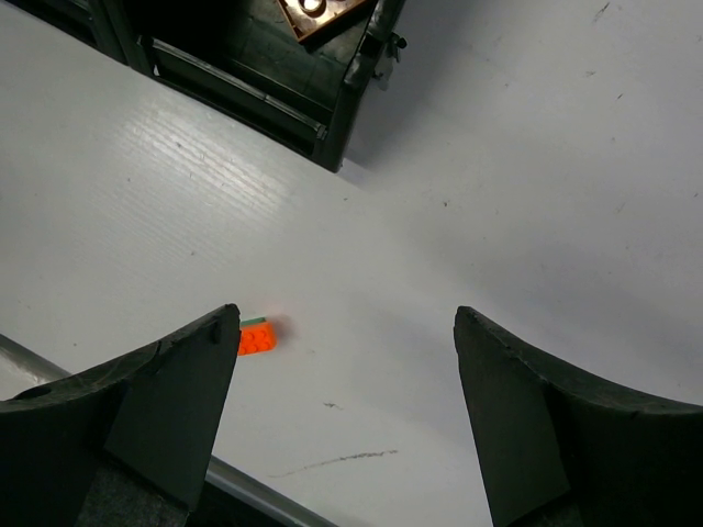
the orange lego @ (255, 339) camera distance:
27 centimeters.
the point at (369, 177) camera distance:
25 centimeters.
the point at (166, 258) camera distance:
28 centimeters.
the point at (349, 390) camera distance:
29 centimeters.
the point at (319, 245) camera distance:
27 centimeters.
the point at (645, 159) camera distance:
23 centimeters.
